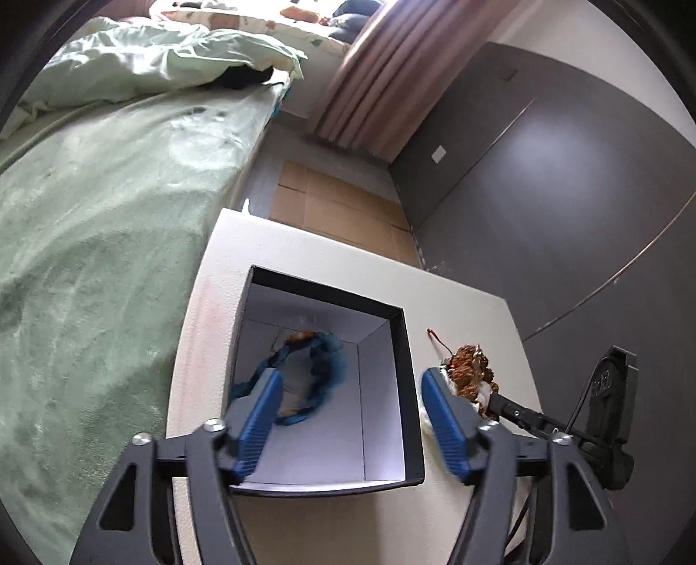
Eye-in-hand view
Between the point at column 285, row 333 and the point at column 409, row 242, the one closer to the camera is the point at column 285, row 333.
The point at column 443, row 226 is at a depth of 107.5 centimeters.
The distance from the point at column 409, row 242 to the point at column 578, row 327 is 84.4 centimeters.
In the real scene, the point at column 306, row 142 and the point at column 285, row 333 are separated by 149.6 centimeters, point to point.
The point at column 306, row 142 appears at a camera distance of 133.1 centimeters.
Along the camera's viewing axis, the point at column 293, row 427 is 15.6 centimeters out.
